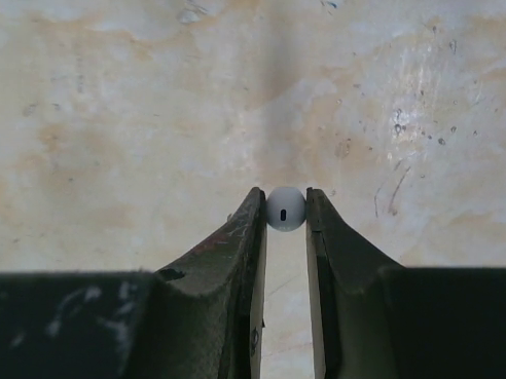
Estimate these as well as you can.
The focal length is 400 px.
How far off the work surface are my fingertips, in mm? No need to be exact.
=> The drop is 38mm.
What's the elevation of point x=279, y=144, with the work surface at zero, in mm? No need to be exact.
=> It's 0mm up.
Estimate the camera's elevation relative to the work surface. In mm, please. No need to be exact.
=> The camera is at 173mm.
